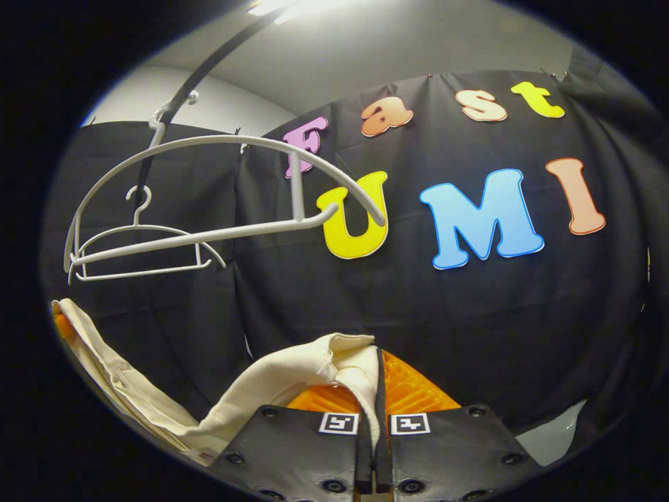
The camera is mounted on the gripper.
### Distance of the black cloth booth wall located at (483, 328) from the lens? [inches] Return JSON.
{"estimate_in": 20.0}

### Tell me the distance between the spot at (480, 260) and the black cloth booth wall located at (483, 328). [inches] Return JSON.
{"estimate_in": 9.2}

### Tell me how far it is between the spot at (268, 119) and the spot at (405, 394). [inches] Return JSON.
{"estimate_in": 103.5}

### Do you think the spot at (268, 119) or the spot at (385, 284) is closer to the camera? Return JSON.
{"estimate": "spot at (385, 284)"}

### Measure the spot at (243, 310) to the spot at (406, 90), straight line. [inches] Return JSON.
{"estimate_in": 55.2}

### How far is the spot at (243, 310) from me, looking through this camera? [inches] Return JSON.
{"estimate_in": 40.7}

